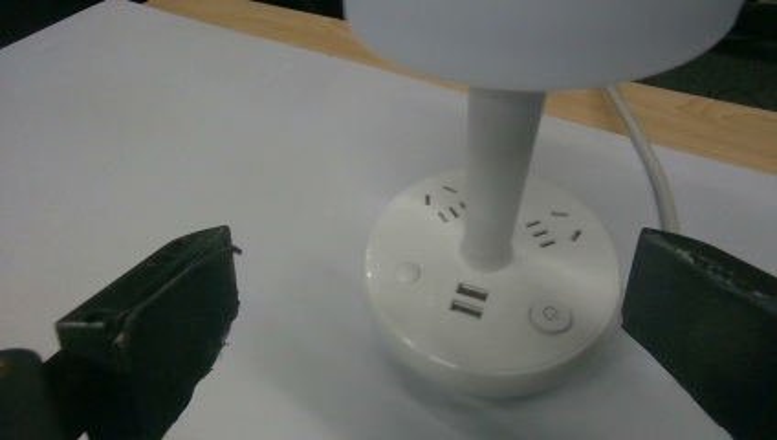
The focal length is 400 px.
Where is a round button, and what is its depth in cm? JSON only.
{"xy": [548, 312], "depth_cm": 16.6}
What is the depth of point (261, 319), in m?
0.212
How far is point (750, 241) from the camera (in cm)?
21.3
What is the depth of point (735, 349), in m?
0.064
